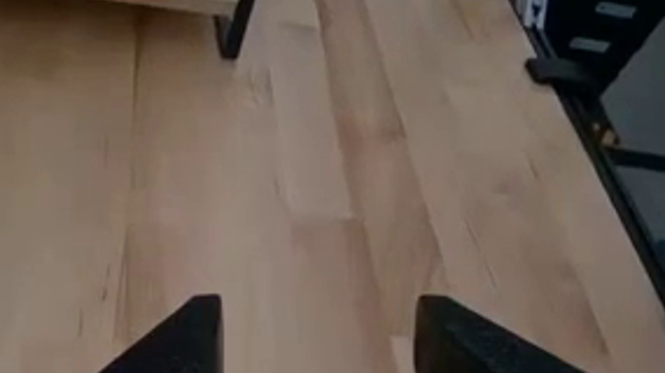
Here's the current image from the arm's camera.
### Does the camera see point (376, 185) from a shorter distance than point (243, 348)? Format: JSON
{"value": false}

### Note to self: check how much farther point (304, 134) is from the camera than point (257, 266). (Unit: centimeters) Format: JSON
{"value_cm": 8.6}

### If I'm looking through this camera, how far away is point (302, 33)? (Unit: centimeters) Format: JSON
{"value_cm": 56.7}

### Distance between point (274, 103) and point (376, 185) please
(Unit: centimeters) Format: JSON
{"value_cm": 8.8}

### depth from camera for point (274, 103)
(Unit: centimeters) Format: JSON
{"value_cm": 50.2}

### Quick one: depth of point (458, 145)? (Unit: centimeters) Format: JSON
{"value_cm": 53.7}

